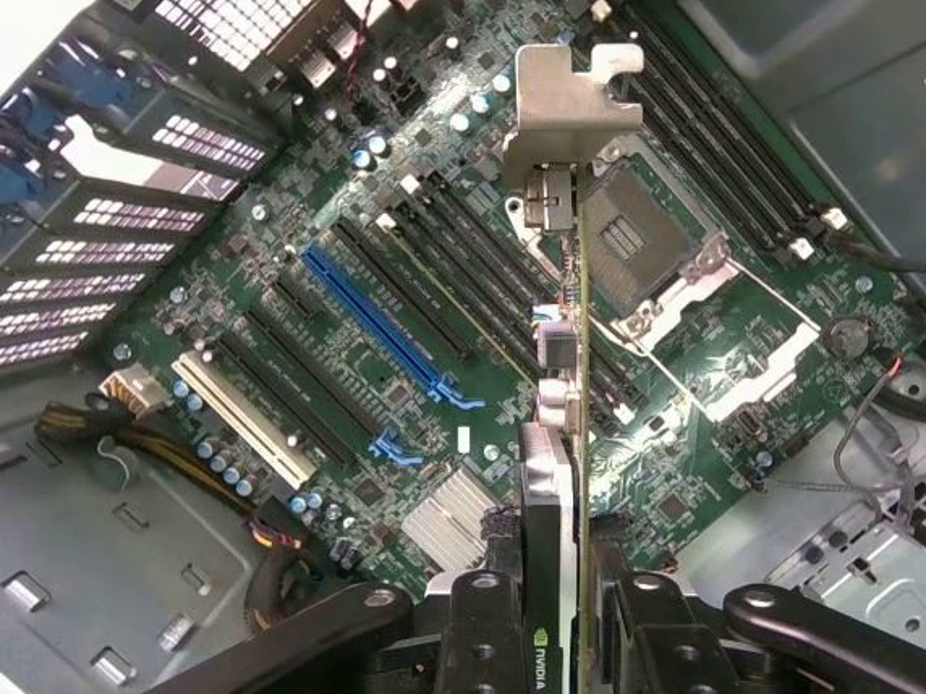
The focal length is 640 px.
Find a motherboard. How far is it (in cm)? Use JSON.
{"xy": [344, 337], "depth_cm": 31.8}
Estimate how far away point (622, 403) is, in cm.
31.0
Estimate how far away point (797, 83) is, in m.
0.271
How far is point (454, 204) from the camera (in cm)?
30.7
